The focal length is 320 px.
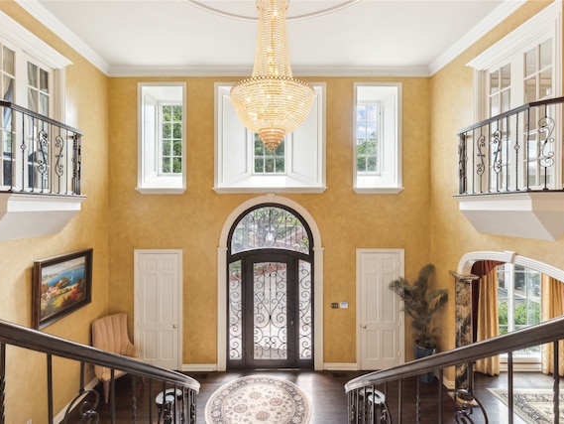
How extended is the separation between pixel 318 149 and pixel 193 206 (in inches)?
111

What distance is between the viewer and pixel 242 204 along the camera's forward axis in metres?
6.57

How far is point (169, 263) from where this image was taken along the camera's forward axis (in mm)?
6487

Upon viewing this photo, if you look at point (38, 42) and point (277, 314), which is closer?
point (38, 42)

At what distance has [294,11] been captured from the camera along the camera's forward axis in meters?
4.61

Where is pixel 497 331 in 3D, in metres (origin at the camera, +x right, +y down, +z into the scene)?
(4.49, 2.49, 6.90)

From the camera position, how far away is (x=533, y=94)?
4.37 meters

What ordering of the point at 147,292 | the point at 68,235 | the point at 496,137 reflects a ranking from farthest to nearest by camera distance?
the point at 147,292 → the point at 68,235 → the point at 496,137

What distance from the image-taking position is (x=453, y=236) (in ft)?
19.4

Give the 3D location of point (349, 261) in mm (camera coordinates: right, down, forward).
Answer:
(1380, 1023, 6677)

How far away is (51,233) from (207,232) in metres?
2.70

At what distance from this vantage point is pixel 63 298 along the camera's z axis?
4.96 m

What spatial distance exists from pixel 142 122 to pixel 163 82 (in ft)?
2.97

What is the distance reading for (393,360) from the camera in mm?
6657

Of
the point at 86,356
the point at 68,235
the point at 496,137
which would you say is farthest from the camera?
the point at 68,235

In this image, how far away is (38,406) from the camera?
14.6 ft

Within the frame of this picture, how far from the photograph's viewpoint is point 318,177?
6641 millimetres

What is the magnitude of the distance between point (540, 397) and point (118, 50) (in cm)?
981

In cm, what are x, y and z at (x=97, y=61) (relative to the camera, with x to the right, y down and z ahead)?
(-346, -282, 588)

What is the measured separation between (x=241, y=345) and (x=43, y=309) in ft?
12.1

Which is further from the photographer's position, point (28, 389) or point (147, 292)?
point (147, 292)

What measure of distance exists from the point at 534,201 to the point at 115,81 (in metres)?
7.14
